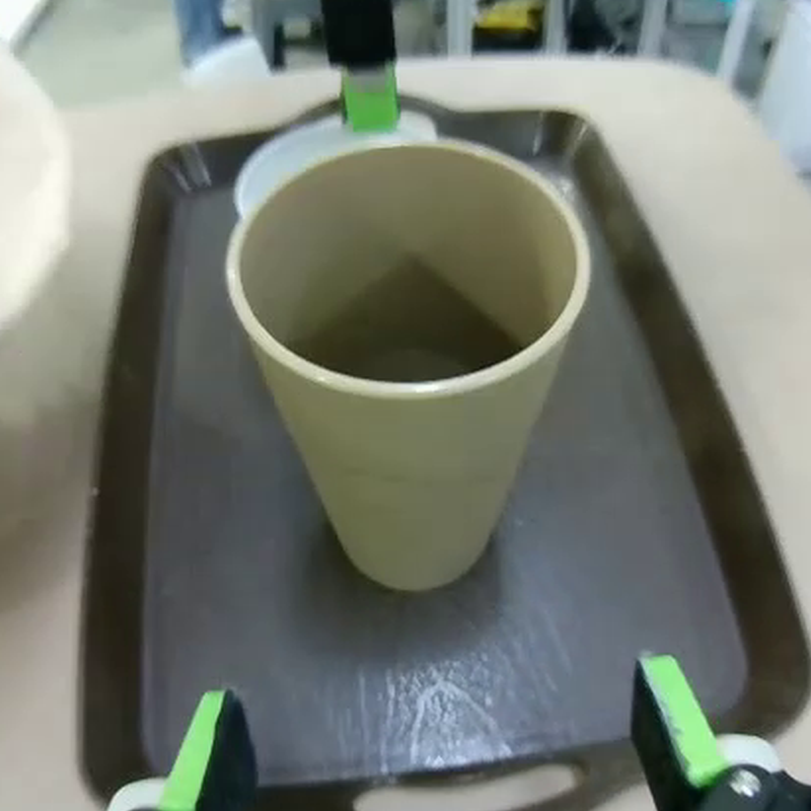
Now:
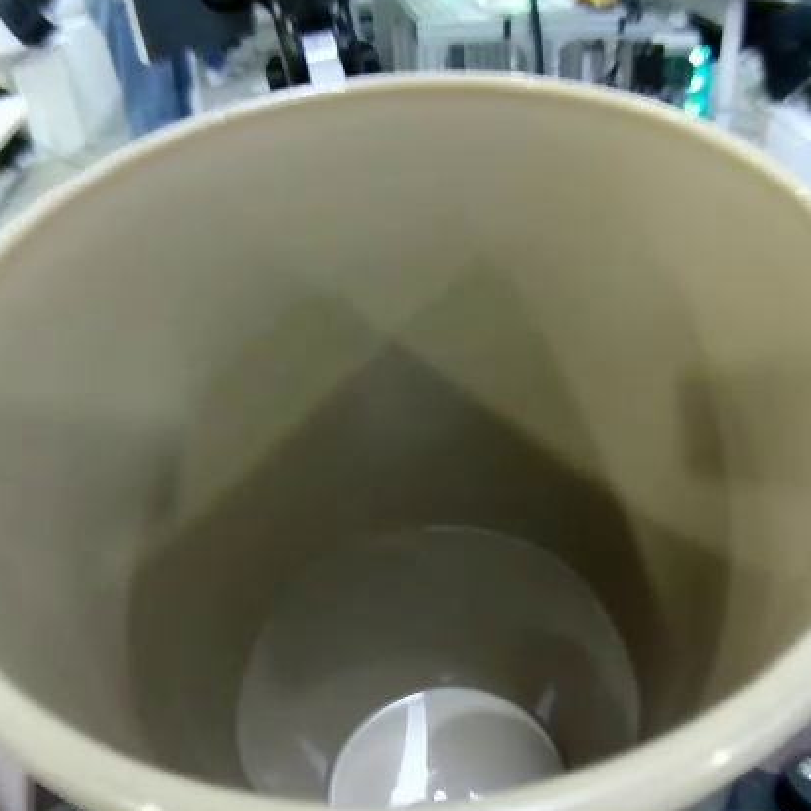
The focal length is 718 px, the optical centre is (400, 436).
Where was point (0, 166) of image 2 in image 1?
out of view
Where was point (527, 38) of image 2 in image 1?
out of view
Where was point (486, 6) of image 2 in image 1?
out of view
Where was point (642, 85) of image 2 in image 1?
out of view
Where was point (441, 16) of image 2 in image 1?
out of view
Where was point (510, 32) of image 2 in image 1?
out of view
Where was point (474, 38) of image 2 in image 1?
out of view
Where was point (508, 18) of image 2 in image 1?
out of view
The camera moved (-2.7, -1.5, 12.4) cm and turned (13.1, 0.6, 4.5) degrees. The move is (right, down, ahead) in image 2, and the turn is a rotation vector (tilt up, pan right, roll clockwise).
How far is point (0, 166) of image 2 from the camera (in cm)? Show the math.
In image 1: out of view, so can't triangulate
Depth ≈ 280.5 cm
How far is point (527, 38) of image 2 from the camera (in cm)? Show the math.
In image 1: out of view, so can't triangulate
Depth ≈ 151.7 cm
